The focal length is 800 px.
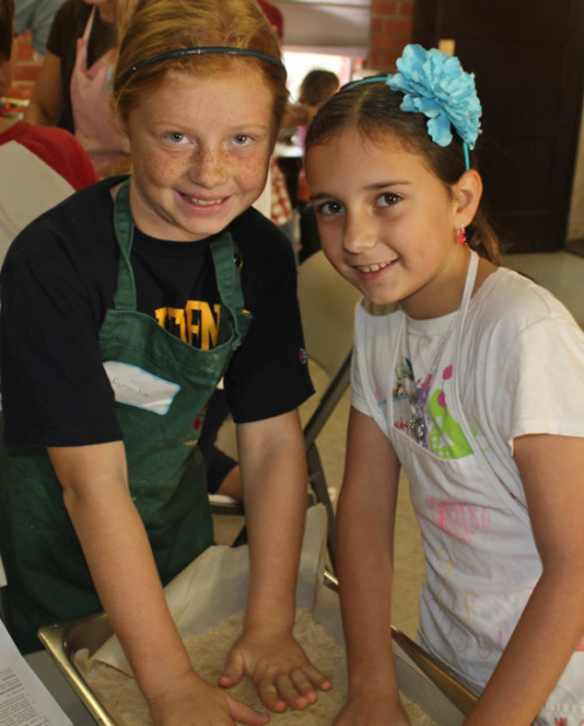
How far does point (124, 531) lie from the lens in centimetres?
84

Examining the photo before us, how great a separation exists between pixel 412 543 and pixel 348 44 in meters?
3.61

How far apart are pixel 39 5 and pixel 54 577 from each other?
2.16m

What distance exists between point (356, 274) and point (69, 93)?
1.49 meters

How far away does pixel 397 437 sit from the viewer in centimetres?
95

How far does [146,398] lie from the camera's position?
37.3 inches

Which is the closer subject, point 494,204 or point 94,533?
point 94,533

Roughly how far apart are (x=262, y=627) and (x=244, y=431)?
0.86 ft

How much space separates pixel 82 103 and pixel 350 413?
49.7 inches

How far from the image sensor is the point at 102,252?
0.88m

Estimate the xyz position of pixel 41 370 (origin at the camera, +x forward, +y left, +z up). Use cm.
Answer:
(82, 26, -1)

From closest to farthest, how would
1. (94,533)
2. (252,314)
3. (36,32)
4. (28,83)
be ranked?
(94,533)
(252,314)
(36,32)
(28,83)

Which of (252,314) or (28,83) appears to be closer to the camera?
(252,314)

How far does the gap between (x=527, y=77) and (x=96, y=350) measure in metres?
4.63

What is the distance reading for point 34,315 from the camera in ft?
2.70

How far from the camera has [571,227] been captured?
5316 millimetres

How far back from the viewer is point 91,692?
0.72 metres

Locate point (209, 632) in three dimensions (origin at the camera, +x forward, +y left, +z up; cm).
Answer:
(91, 9, -31)

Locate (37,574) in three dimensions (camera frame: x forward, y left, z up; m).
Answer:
(1.06, 0.34, -0.28)

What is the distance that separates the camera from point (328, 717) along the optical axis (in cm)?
79

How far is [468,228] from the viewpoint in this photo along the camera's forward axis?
3.29 feet

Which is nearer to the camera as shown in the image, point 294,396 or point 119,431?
point 119,431

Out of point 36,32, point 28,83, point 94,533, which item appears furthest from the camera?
point 28,83
